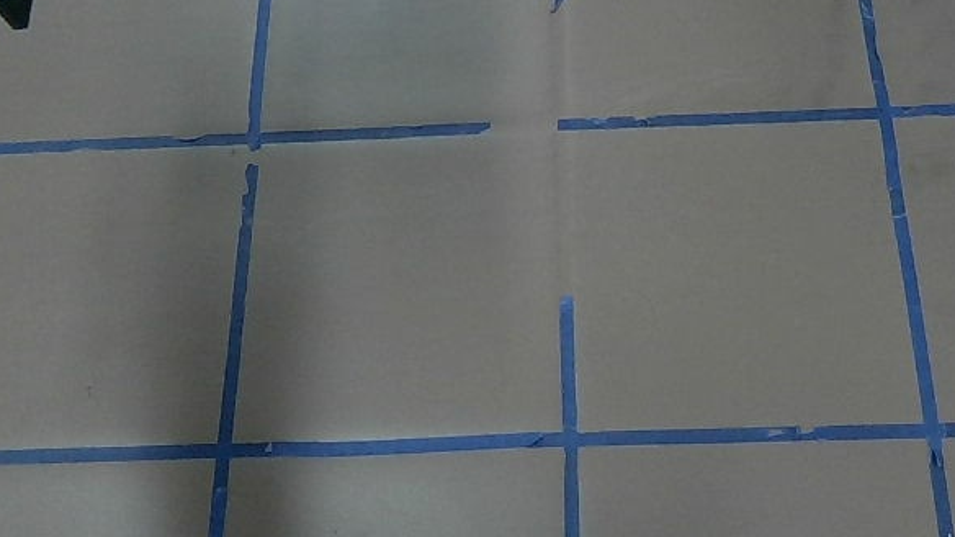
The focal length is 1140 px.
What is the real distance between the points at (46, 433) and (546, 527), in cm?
35.8
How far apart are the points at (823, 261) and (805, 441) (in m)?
0.131
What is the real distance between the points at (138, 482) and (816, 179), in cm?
53.4
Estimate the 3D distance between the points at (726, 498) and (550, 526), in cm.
12.0
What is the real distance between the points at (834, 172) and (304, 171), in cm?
40.4
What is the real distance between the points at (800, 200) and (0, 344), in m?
0.597
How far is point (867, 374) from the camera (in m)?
0.795
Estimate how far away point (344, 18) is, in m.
0.939
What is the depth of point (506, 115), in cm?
89.3
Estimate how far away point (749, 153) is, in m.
0.866
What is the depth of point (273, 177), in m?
0.876
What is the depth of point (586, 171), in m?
0.866
